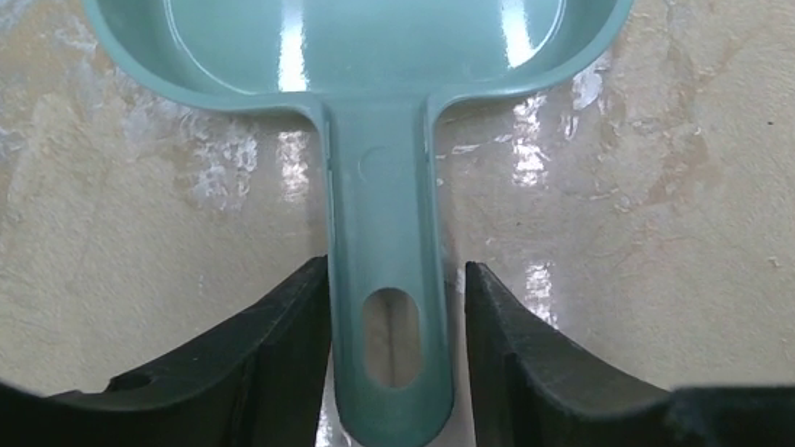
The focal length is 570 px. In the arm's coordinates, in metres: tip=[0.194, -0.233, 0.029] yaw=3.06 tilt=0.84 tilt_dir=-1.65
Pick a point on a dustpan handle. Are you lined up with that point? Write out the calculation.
Dustpan handle: pixel (388, 266)
Spot straight below the gripper: (398, 276)
Offset right in the image ≈ -0.002 m
Offset up in the image ≈ 0.005 m
Image right, in the arm's axes = (cos(yaw), sin(yaw)) = (cos(3.06), sin(3.06)) = (-0.997, 0.082)
Image up, in the arm's axes = (-sin(yaw), cos(yaw)) = (-0.082, -0.997)
Move = offset right * image right + offset up * image up = -0.002 * (-0.997, 0.082) + 0.005 * (-0.082, -0.997) = (0.002, -0.005) m
Goal = tip + move = (0.194, -0.233) + (0.002, -0.005) = (0.196, -0.238) m
Distance to move = sqrt(0.002^2 + (-0.005)^2) = 0.005 m
Lined up (within 0.02 m)? 0.005 < 0.02, so yes
